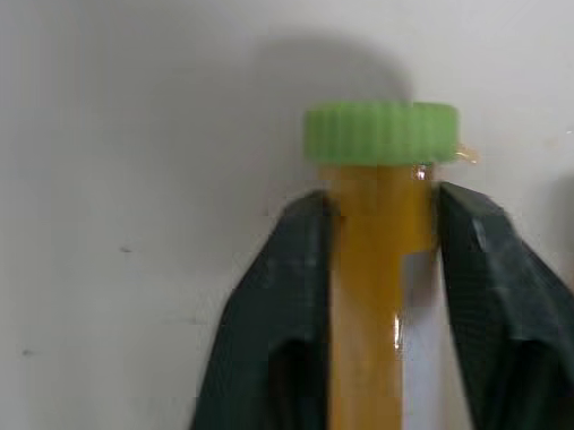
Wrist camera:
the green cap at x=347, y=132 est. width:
0.5 inches
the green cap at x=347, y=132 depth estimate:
3.7 inches
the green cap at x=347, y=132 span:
1.4 inches
